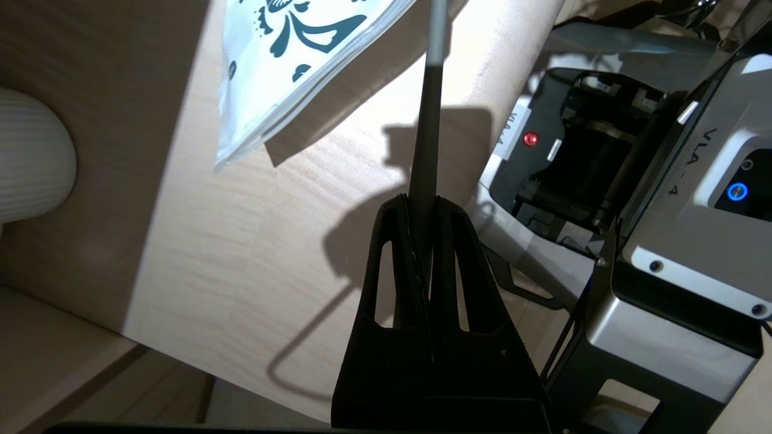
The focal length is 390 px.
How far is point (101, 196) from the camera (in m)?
0.283
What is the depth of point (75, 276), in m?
0.299
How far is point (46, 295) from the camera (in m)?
0.305
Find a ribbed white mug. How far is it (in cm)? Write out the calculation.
Position in the image: (36, 143)
Opposite edges: (37, 101), (37, 214)
Apparent size = 214 − 101 = 113 px
Real size ≈ 7.6 cm
Distance from the camera = focal length × real size / apparent size = 390 × 7.6 / 113 = 26.2 cm
